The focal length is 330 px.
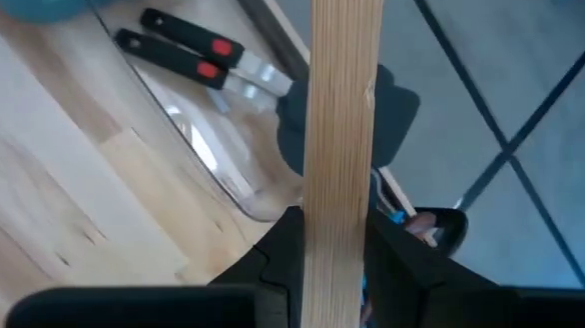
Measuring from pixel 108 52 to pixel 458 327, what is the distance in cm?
38.5

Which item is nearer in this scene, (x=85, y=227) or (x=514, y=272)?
(x=85, y=227)

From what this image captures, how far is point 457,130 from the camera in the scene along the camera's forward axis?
5.563 ft

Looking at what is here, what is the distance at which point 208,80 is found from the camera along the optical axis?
322mm

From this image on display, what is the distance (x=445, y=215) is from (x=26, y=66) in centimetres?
52.5

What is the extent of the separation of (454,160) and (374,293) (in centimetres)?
178.5

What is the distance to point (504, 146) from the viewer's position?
6.013 ft

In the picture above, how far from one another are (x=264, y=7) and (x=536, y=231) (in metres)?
2.175

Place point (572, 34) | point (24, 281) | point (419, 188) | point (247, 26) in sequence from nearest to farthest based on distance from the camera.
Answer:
1. point (24, 281)
2. point (247, 26)
3. point (419, 188)
4. point (572, 34)

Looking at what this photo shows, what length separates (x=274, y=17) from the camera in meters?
0.394

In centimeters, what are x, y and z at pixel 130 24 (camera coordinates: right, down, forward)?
(-16.7, -14.4, 34.1)

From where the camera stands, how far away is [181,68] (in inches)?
12.65

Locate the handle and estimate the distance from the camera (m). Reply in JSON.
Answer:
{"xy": [345, 135], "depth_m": 0.084}

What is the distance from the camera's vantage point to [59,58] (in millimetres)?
320

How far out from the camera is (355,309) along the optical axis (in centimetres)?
9.6

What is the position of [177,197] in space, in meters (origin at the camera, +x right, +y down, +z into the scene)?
(-0.121, 0.036, 0.347)

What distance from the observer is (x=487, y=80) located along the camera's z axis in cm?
183.3

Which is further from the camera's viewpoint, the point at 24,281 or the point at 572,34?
the point at 572,34
